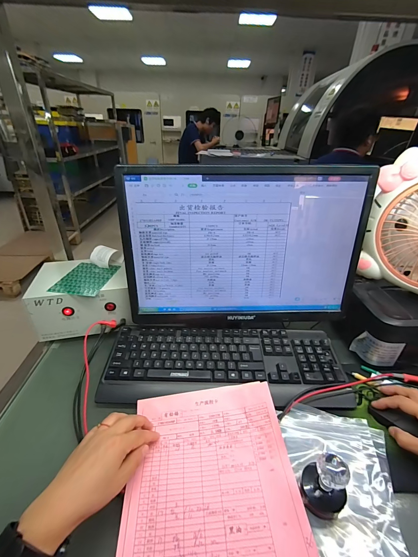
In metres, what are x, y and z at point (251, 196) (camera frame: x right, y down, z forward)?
(0.072, -0.139, 0.435)

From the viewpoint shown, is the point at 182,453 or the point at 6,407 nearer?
the point at 182,453

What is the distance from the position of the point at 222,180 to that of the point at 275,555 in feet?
1.61

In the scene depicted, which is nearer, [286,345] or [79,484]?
[79,484]

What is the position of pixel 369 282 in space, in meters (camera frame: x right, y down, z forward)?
(0.342, 0.008, 0.543)

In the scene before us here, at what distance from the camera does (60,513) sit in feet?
0.83

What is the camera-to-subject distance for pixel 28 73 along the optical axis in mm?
1880

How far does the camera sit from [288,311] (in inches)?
20.61

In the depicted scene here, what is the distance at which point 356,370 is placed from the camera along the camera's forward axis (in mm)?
507

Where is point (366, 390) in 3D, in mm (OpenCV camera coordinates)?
(284, 203, 463)

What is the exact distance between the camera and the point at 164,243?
1.522 ft

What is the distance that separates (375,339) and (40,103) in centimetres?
279.0

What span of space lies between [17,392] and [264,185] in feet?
1.81

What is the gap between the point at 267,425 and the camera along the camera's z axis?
0.38m

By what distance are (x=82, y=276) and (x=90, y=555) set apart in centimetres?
43.7

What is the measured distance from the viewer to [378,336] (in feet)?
1.63

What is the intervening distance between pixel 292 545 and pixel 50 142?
110.76 inches

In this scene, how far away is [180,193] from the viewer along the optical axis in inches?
17.01

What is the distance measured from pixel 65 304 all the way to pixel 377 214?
0.64 metres

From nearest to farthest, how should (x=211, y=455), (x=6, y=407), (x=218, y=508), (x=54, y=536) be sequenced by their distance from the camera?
1. (x=54, y=536)
2. (x=218, y=508)
3. (x=211, y=455)
4. (x=6, y=407)

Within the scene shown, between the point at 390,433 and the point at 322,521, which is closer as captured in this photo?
the point at 322,521

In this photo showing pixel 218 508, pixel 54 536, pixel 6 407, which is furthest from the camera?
pixel 6 407

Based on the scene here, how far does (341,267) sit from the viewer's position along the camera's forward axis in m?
0.49
